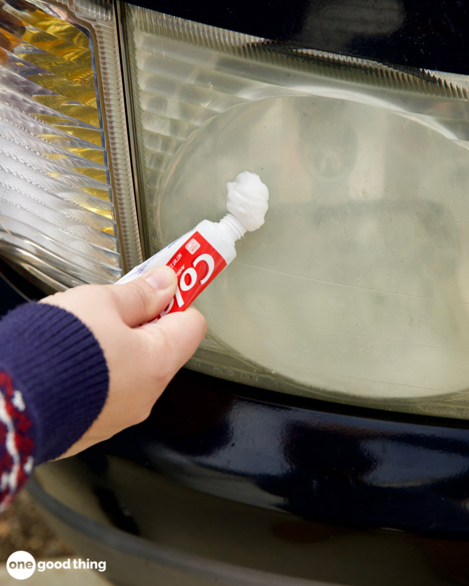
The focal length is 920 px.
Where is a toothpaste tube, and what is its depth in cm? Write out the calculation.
Location: (209, 243)
Edges: (156, 318), (264, 185)
Apparent size = √((264 - 156)² + (318 - 185)²) = 171 px
Real size ≈ 8.5 cm
Distance = focal length · real size / apparent size = 920 · 8.5 / 171 = 45.7 cm
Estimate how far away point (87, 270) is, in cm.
49.9
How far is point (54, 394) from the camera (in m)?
0.398
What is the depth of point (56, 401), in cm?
39.8
